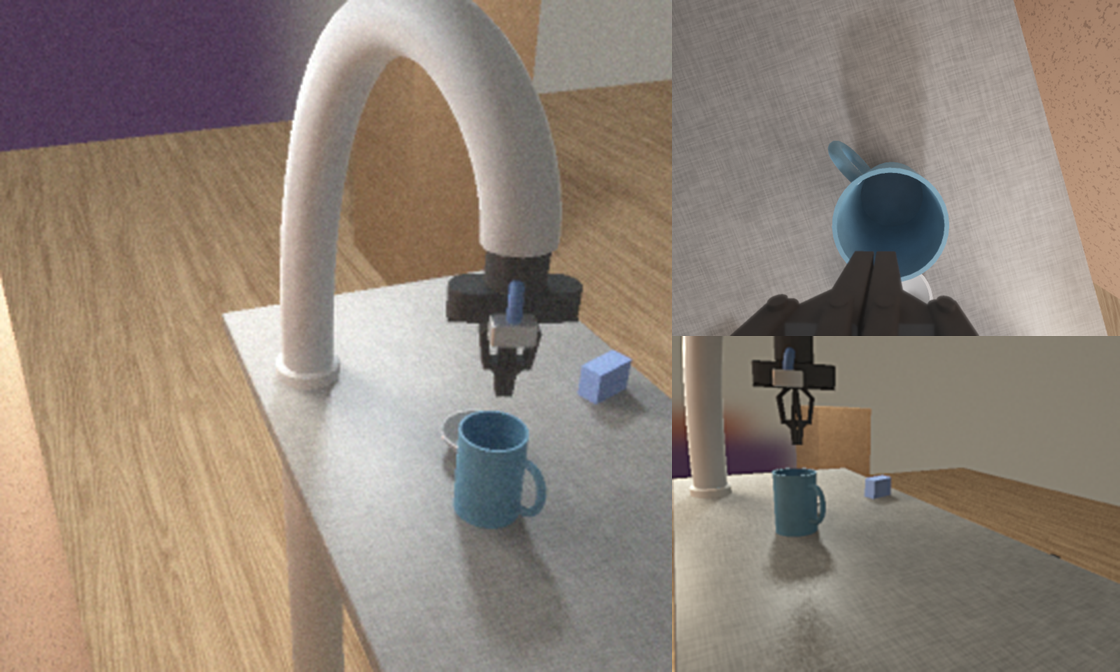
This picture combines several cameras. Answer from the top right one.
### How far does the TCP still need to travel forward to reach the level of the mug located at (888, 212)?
5.9 in ahead.

